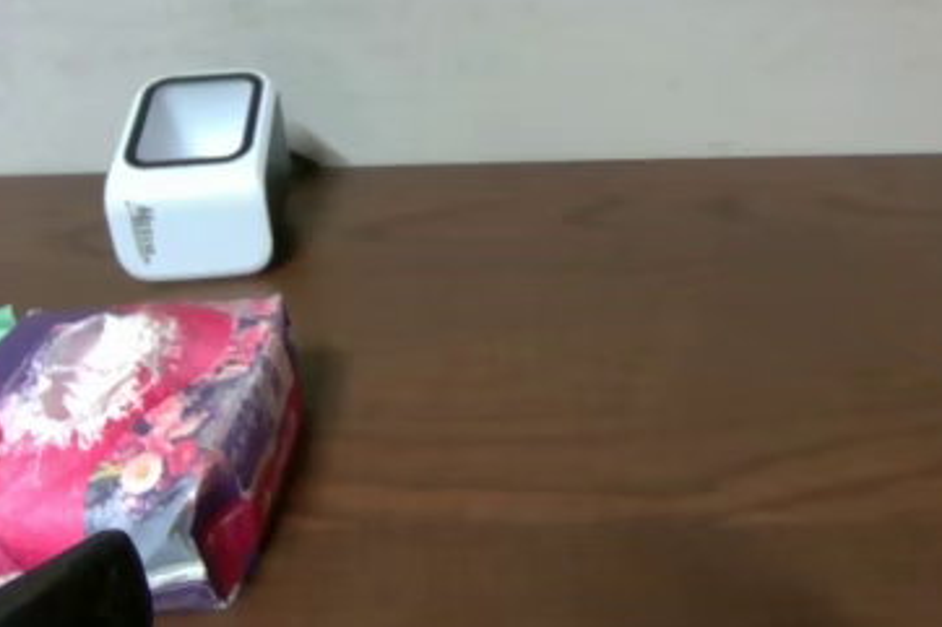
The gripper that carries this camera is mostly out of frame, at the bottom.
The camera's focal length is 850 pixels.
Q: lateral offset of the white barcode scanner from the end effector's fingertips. Left: 19.6 centimeters
